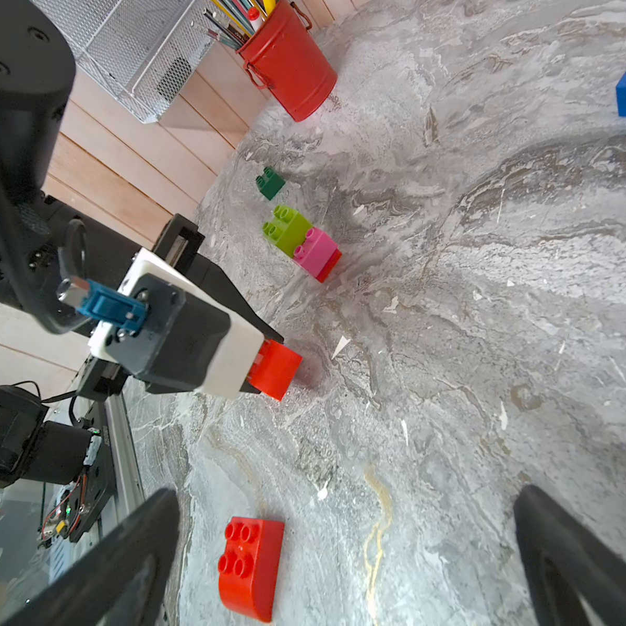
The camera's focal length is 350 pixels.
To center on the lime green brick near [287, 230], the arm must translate left.
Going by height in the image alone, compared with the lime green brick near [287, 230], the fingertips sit lower.
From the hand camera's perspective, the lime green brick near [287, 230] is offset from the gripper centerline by 0.5in up.
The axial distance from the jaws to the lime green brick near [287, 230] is 8.7in.
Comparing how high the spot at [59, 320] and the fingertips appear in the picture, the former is higher.
